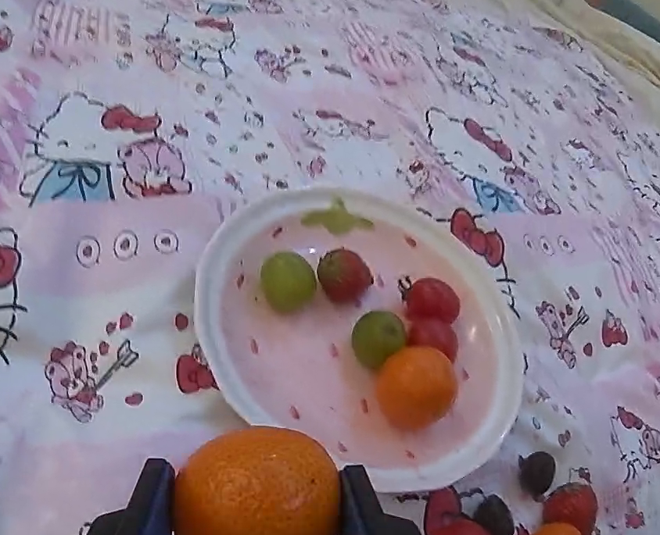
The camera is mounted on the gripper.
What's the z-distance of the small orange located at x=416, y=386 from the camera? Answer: 0.232 metres
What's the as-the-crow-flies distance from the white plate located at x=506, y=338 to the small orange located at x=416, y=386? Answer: 0.092 metres
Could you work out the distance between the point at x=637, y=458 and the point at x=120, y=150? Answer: 0.403 metres
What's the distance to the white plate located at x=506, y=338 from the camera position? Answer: 0.290 metres
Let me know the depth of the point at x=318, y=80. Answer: 0.443 metres
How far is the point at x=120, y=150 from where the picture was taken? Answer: 0.286 metres
